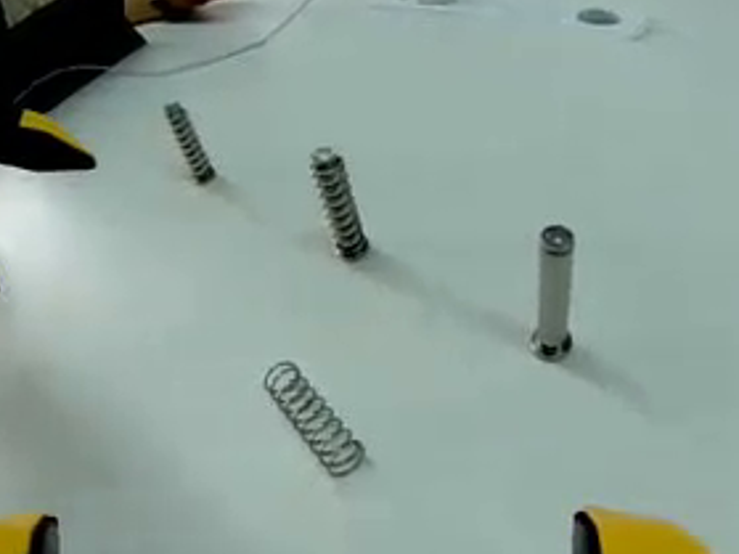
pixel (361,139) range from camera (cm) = 34.9
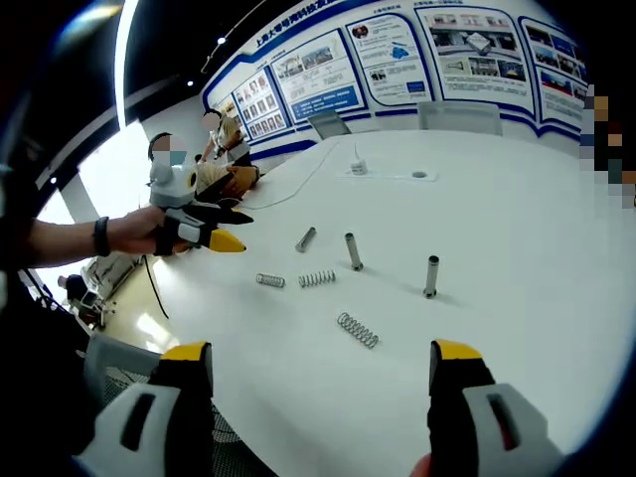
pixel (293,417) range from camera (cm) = 15.5
